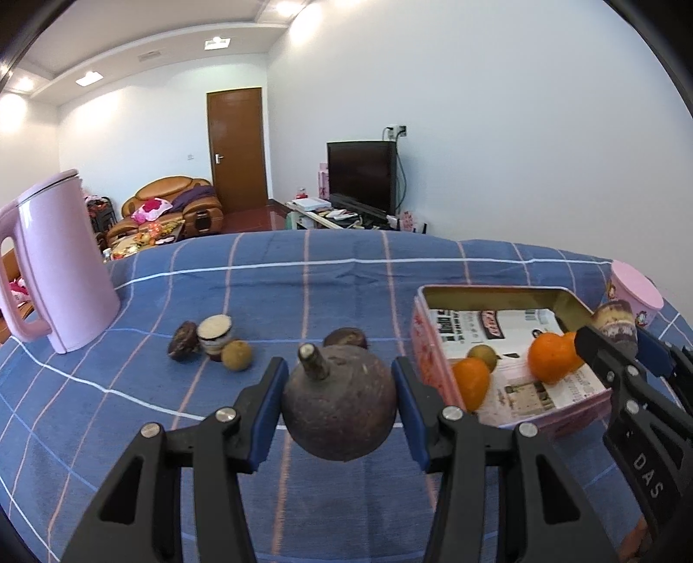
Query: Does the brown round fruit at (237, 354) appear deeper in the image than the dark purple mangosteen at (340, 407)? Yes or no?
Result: Yes
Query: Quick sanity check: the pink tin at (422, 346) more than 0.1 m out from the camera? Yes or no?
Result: Yes
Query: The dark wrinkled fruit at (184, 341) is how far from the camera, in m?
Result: 0.204
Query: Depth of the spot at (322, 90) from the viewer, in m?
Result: 1.939
